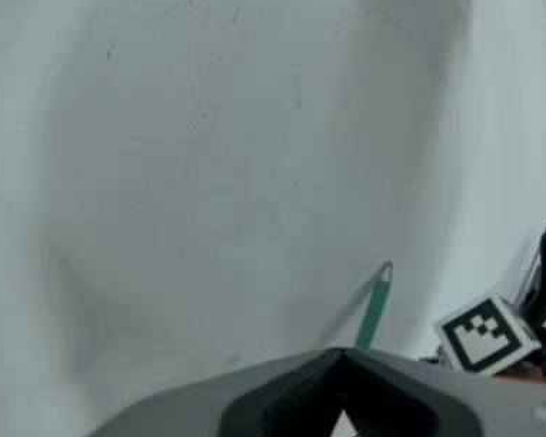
Q1. What's the length of the vector from the point at (282, 274) to the point at (243, 252)?
A. 39.5 centimeters
B. 4.5 centimeters
C. 9.2 centimeters
D. 19.1 centimeters
A1. B

Q2. If I'm looking through this camera, how far away is the point at (462, 87)?
A. 22.6 centimeters
B. 10.4 centimeters
C. 49.1 centimeters
A2. A

Q3. Please report the distance between the lens and the point at (282, 274).
A. 20.1 centimeters
B. 11.2 centimeters
A3. A

Q4. How far is the point at (243, 252) from where the picture was taken?
A. 18.5 centimeters
B. 31.3 centimeters
A4. A

